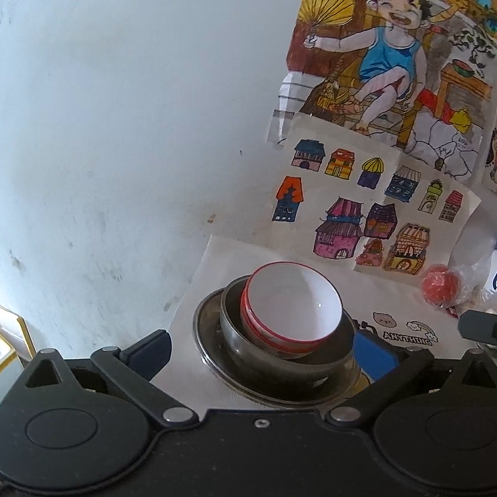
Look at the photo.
[request] Is a finger opening of 7 in too small for the red-rimmed bowl at <294, 304>? Answer in JSON.
[reply] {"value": false}
[request] In the wrist camera's frame, what's the left/right, up/down and forward/back translation from the red-rimmed bowl at <294, 304> to the steel bowl at <315, 366>? Give it in inches. Positive means right and down and forward. Answer in JSON.
[reply] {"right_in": 0.5, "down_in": 1.7, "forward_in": -1.6}
